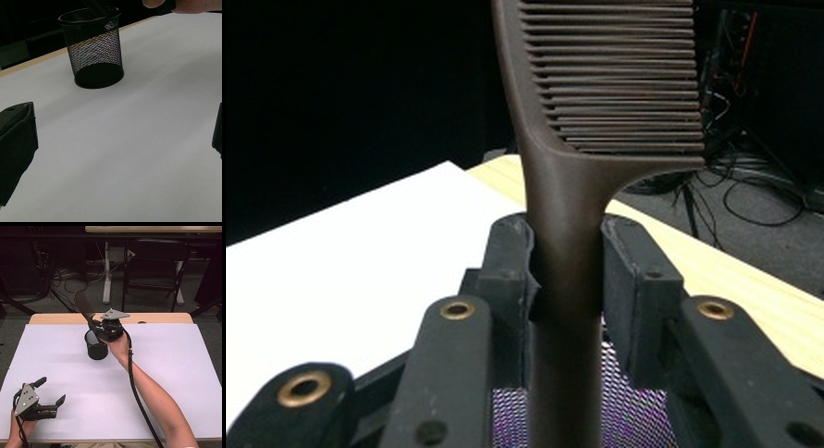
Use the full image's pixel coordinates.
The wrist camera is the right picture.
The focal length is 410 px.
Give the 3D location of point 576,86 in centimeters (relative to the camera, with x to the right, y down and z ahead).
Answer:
(1.3, -3.4, 10.0)

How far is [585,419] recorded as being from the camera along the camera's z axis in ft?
0.346

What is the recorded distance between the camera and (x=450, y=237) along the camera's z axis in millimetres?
358

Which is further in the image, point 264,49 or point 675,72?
point 264,49

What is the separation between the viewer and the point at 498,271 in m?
0.079

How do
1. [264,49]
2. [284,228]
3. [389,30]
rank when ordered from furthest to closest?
1. [389,30]
2. [264,49]
3. [284,228]

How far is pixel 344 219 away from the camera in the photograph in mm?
387

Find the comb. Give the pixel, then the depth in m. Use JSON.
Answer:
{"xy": [574, 214], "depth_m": 0.096}

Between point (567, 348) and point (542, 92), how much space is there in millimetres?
63

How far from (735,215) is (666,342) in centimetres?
154.3

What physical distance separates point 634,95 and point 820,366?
25.7cm

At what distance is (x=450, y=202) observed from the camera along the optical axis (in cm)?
40.4

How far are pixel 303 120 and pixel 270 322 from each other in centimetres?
54.0

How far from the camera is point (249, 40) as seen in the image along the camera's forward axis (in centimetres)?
61.6

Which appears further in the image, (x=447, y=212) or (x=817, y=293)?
(x=817, y=293)

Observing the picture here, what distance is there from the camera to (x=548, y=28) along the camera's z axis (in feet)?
0.319

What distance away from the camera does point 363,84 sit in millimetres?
780

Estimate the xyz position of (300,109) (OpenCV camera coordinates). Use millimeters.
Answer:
(-391, -200, 707)
